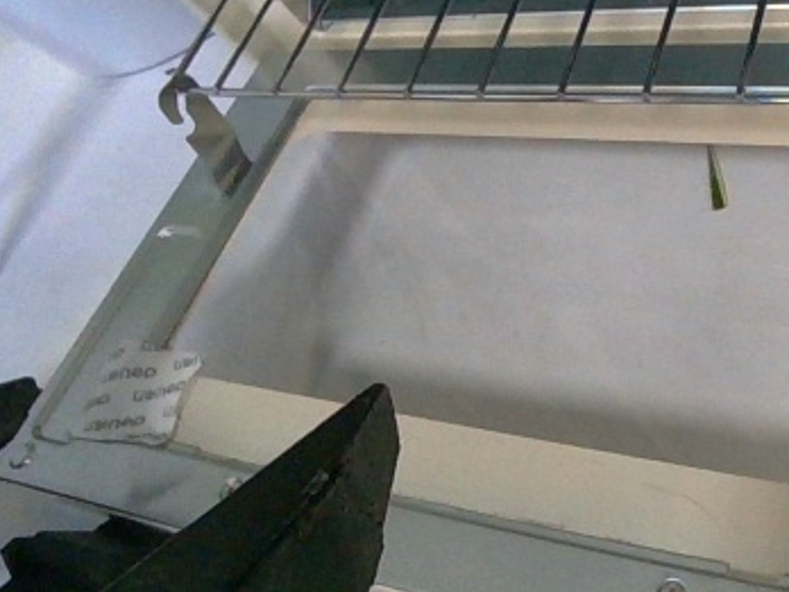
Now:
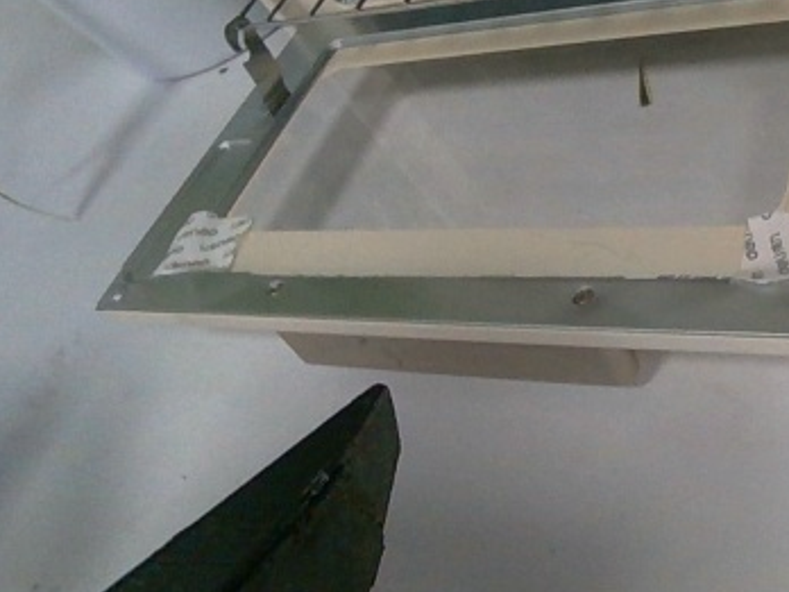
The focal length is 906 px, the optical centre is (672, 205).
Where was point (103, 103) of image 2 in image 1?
[21, 101]
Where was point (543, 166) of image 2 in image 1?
[581, 283]
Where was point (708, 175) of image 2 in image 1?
out of view
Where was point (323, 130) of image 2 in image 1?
[293, 184]
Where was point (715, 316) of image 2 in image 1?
out of view
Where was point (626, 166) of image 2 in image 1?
[694, 299]
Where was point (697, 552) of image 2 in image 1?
out of view
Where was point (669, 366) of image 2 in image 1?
out of view
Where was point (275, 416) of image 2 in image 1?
out of view
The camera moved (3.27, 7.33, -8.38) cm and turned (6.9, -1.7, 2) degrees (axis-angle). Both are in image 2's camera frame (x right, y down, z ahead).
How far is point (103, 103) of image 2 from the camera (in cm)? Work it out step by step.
Same point in image 1: (21, 101)
Lens distortion: too large to triangulate
Depth: about 52.8 cm
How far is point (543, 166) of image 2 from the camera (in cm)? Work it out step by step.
Same point in image 1: (581, 283)
Lens distortion: small
With the camera's turn undone = (581, 283) rotated by (-6.9, 1.7, -2) degrees = (611, 397)
Parallax in y = 397 - 166 = 231 px
Pixels from centre = 397 - 205 = 192 px
Depth = (focal length * move down - pixels from centre * move ahead) / parallax = (906 * 7.33 - 192 * (-8.38)) / 231 = (6640.98 - (-1608.96)) / 231 = 8249.94 / 231 = 35.7 cm
